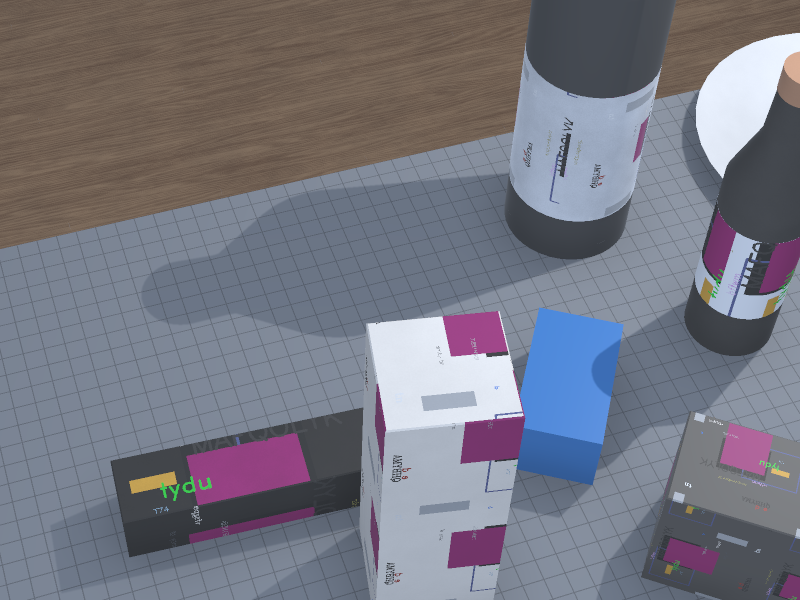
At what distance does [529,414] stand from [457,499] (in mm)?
153

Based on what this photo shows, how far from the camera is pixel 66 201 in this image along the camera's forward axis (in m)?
2.23

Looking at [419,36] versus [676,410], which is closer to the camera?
[676,410]

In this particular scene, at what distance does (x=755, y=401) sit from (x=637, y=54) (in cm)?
24.4

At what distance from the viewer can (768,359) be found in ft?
3.40

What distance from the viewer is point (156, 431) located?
3.221ft

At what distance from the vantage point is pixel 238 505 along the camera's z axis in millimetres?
913

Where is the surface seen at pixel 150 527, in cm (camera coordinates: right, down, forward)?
(-14.6, 13.3, 90.5)

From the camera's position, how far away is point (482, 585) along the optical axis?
0.88 metres

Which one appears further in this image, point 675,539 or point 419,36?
point 419,36

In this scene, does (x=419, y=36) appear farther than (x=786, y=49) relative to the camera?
Yes

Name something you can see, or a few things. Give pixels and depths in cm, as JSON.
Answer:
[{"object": "box", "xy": [240, 482], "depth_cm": 91.3}]

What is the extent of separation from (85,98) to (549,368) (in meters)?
1.55

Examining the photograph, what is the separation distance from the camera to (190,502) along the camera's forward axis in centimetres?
90.3

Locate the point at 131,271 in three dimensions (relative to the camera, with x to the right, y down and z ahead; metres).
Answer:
(-0.185, -0.020, 1.064)

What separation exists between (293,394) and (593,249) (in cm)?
23.9

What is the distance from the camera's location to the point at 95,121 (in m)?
2.33

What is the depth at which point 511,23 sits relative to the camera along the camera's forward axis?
2508 millimetres
